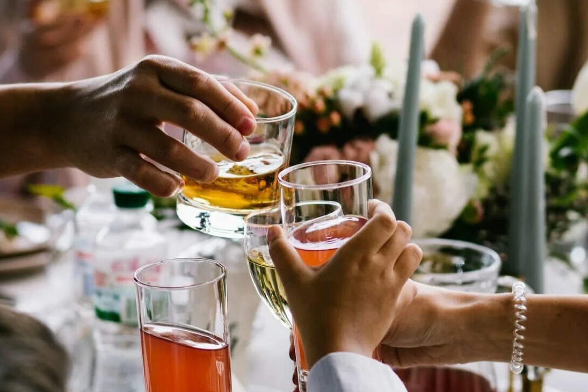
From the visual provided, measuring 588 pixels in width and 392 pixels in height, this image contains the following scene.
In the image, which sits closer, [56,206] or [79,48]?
[56,206]

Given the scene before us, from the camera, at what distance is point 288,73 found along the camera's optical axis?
157 centimetres

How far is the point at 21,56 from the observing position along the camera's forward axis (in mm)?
2518

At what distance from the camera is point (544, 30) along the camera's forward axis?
2619 millimetres

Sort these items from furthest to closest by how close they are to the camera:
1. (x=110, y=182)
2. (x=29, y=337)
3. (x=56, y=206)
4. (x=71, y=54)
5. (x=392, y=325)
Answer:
(x=71, y=54) → (x=56, y=206) → (x=110, y=182) → (x=392, y=325) → (x=29, y=337)

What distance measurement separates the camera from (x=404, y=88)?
1473 millimetres

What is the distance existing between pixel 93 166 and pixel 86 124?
5 centimetres

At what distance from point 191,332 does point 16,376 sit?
0.27 meters

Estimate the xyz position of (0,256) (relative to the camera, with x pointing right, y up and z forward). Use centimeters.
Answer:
(-52, -11, 194)

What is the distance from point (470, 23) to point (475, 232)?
97 cm

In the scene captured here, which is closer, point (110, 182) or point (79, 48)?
point (110, 182)

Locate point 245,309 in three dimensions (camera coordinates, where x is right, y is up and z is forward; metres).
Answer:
(-0.06, -0.15, 1.48)

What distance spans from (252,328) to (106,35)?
1439 millimetres

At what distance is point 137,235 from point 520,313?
2.03 ft

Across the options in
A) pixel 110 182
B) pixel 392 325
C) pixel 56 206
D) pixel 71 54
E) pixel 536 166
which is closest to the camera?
pixel 392 325

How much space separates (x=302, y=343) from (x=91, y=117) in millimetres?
385

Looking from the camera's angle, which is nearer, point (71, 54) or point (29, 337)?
point (29, 337)

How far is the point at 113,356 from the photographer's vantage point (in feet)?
5.22

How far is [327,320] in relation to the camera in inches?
38.2

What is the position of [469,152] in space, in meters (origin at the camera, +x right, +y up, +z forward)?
(0.25, 0.06, 1.58)

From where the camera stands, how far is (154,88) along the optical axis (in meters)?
1.15

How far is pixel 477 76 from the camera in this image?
1.67 m

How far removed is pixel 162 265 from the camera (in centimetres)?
112
